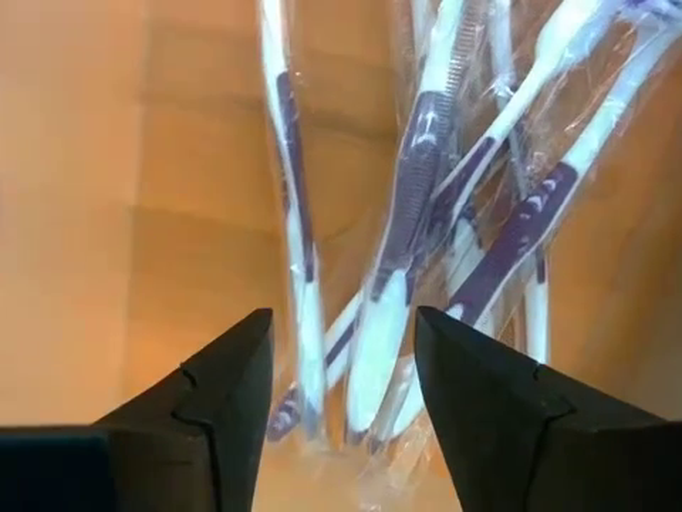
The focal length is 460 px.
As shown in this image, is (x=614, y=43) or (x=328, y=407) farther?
(x=328, y=407)

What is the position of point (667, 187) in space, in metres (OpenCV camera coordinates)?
(0.102, -0.022, 0.151)

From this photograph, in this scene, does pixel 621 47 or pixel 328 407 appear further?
pixel 328 407

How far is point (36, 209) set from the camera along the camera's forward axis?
15.2 centimetres

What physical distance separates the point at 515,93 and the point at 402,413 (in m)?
0.108

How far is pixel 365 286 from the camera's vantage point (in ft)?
0.458

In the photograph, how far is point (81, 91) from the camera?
140 millimetres

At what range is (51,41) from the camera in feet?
0.442

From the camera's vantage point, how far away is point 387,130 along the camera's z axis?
0.144 metres

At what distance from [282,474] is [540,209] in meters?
0.142

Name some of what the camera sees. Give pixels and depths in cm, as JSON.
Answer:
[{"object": "orange tray", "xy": [87, 214], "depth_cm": 15.3}]

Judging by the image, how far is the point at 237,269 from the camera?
0.160 meters

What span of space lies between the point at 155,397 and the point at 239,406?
0.014 meters

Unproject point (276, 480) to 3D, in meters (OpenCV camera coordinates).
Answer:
(-0.027, 0.093, 0.192)

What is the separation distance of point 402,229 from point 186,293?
0.082 meters

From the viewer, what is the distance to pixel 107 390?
177 mm

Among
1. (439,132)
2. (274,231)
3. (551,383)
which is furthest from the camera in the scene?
(274,231)

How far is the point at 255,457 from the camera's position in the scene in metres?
0.088
